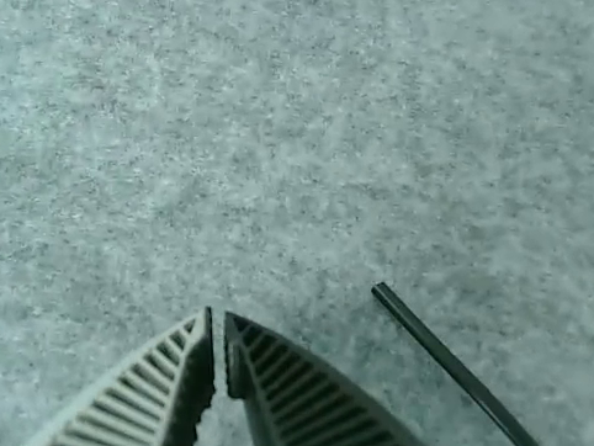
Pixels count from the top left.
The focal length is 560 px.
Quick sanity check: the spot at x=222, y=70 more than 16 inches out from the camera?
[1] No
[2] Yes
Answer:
1
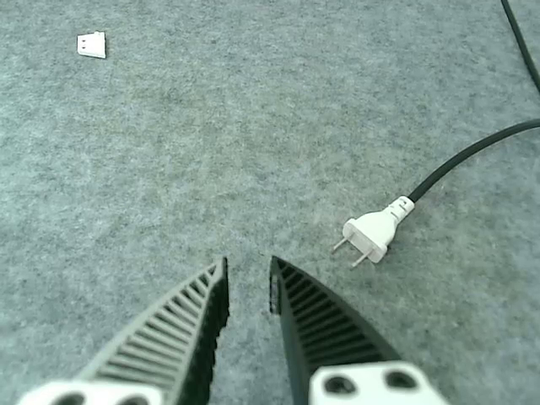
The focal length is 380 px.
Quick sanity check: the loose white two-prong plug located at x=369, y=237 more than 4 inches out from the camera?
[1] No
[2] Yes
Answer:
2
